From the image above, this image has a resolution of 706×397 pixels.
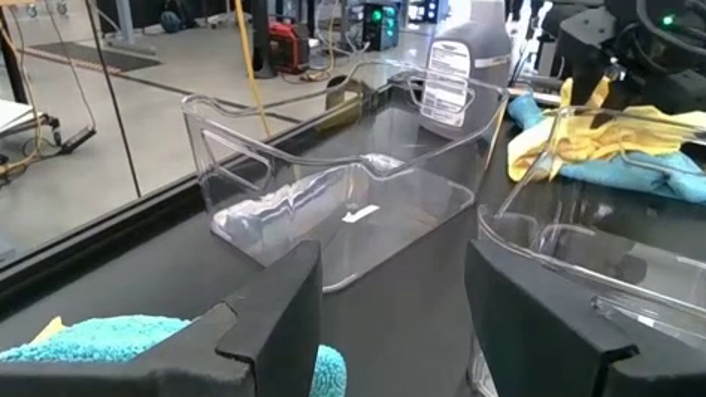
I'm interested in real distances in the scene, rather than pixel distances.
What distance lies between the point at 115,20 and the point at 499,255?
5.71 meters

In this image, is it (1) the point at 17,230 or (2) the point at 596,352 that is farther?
(1) the point at 17,230

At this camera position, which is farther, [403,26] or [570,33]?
[403,26]

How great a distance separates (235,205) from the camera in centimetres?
36.8

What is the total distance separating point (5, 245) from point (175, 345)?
216.6 cm

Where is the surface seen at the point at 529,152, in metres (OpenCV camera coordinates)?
(0.194, -0.050, 0.531)

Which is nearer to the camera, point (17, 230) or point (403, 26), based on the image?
point (17, 230)

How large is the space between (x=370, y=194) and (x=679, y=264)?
0.26 m

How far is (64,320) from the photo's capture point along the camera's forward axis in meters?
0.31

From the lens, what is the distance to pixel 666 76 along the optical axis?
429 millimetres

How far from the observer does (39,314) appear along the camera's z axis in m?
0.32

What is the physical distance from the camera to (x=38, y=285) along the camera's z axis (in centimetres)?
33.9

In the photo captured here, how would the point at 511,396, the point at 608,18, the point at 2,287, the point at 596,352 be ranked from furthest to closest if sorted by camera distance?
the point at 608,18, the point at 2,287, the point at 511,396, the point at 596,352

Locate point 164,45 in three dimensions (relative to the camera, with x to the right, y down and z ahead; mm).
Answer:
(-1984, -1615, 5033)

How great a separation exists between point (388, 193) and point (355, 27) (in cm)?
479.1

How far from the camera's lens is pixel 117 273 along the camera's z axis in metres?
0.35

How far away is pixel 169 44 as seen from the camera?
5076mm

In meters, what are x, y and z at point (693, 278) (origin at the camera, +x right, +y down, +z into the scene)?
(0.259, 0.061, 0.367)

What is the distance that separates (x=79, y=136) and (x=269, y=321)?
3115mm

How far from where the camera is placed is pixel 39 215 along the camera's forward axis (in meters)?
2.07

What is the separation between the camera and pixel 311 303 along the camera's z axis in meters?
0.09

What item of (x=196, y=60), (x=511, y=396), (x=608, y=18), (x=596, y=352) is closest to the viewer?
(x=596, y=352)

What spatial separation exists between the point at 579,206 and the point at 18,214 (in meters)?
2.32
